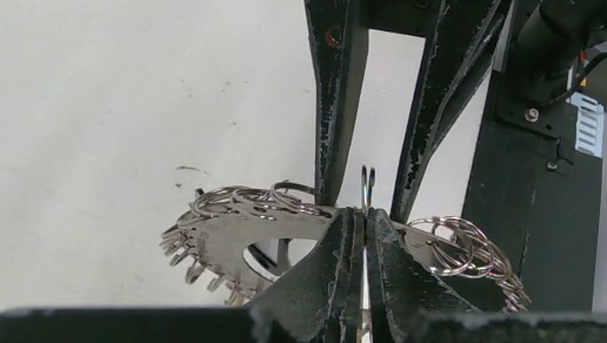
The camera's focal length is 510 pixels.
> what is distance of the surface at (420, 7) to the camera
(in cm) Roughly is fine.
15 cm or so.
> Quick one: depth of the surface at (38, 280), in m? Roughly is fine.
Somewhere near 0.40 m.
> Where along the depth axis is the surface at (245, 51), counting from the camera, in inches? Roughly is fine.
19 in from the camera.
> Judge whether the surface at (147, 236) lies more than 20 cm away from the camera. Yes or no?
Yes.
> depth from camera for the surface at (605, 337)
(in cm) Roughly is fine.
Depth: 3 cm.
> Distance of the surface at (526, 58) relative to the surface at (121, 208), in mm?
The distance is about 398 mm.
